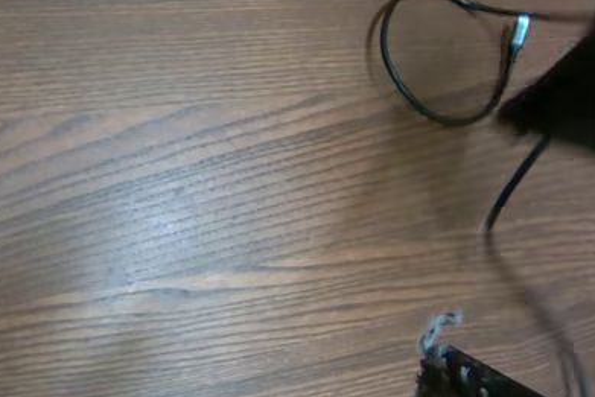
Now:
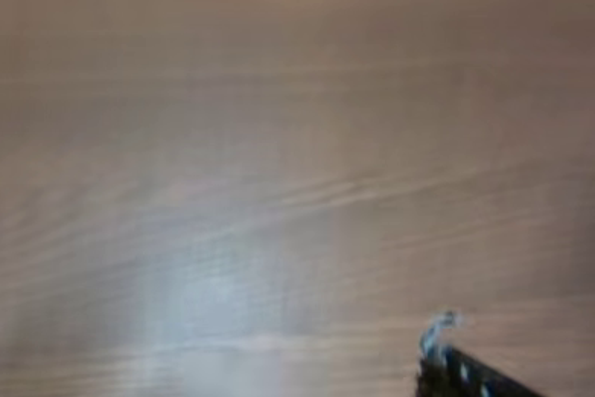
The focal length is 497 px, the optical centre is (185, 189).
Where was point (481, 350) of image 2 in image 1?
[429, 277]
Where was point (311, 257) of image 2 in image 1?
[261, 191]
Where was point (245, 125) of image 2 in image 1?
[189, 48]
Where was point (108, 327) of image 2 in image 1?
[45, 275]
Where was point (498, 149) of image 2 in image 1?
[454, 71]
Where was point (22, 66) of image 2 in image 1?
out of view
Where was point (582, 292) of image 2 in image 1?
[526, 215]
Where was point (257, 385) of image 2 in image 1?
[207, 326]
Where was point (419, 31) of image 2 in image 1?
out of view
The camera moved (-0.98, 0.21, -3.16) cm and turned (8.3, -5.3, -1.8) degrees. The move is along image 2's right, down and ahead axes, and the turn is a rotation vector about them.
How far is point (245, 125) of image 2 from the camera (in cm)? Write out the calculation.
Same point in image 1: (189, 48)
Lens distortion: small
Without the rotation = (189, 48) rotated by (-8.3, 5.3, 1.8) degrees = (238, 124)
Disparity in x = 238 − 245 = -7 px, too small to triangulate
Estimated depth ≈ 41.1 cm
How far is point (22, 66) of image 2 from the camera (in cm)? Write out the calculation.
Same point in image 1: out of view, so can't triangulate
Estimated depth ≈ 40.4 cm
